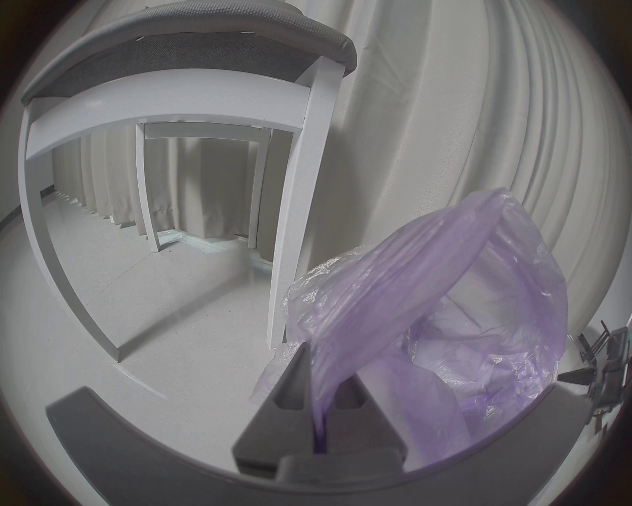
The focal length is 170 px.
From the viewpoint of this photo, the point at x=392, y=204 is 332mm away.
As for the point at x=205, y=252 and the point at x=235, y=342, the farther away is the point at x=205, y=252.
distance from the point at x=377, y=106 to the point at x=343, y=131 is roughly 96mm
